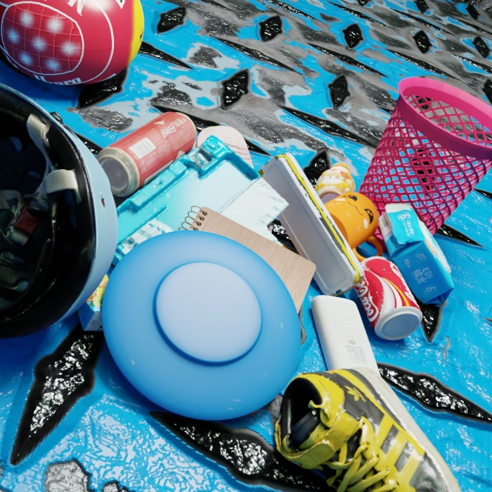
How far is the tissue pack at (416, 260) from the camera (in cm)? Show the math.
Edge pixels: (385, 205), (445, 300)
Actual span across the line of sight ≈ 16.0 cm
Apparent span = sqrt((445 - 385)^2 + (300 - 205)^2) = 112 px
Focal length ≈ 680 px
Depth = focal length * actual span / apparent span = 680 * 16.0 / 112 = 97.1 cm
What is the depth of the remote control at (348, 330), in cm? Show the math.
Edge pixels: (315, 297), (378, 374)
Actual span across the line of sight ≈ 12.3 cm
Apparent span = sqrt((378 - 315)^2 + (374 - 297)^2) = 99 px
Depth = focal length * actual span / apparent span = 680 * 12.3 / 99 = 84.5 cm
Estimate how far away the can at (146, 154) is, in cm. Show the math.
Edge pixels: (108, 177), (194, 125)
Actual span across the line of sight ≈ 13.5 cm
Apparent span = sqrt((194 - 108)^2 + (177 - 125)^2) = 100 px
Depth = focal length * actual span / apparent span = 680 * 13.5 / 100 = 91.8 cm
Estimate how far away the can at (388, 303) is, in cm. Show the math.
Edge pixels: (365, 258), (404, 337)
Actual span across the line of sight ≈ 11.7 cm
Apparent span = sqrt((404 - 365)^2 + (337 - 258)^2) = 88 px
Depth = focal length * actual span / apparent span = 680 * 11.7 / 88 = 90.4 cm
